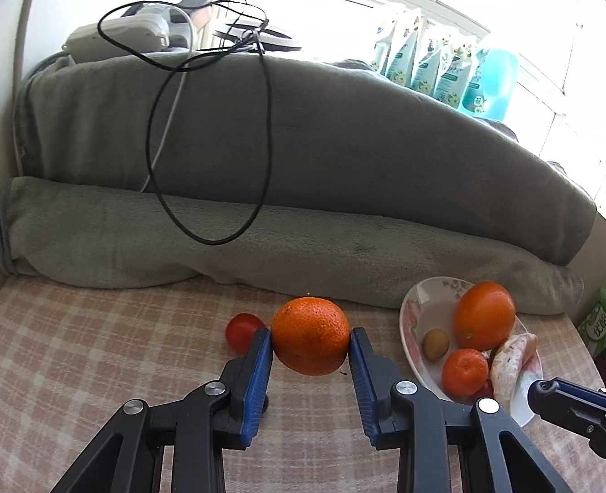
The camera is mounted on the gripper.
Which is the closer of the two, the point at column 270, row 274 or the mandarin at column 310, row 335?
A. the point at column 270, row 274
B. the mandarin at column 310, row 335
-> B.
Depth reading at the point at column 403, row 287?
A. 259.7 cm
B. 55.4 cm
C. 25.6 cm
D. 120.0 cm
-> C.
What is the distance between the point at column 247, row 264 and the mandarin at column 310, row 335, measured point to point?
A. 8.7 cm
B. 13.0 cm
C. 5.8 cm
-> B.
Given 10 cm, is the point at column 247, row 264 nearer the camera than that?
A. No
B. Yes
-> A.
